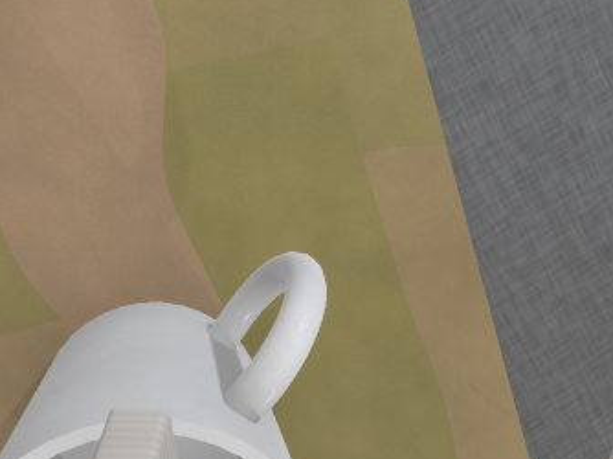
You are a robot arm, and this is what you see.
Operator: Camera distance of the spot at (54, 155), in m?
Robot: Its depth is about 0.222 m.
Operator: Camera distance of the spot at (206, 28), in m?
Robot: Its depth is about 0.227 m.
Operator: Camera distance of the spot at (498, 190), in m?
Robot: Its depth is about 0.253 m.
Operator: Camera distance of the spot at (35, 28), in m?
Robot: Its depth is about 0.217 m.
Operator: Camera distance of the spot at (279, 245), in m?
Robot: Its depth is about 0.238 m.
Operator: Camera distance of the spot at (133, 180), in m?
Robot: Its depth is about 0.227 m.
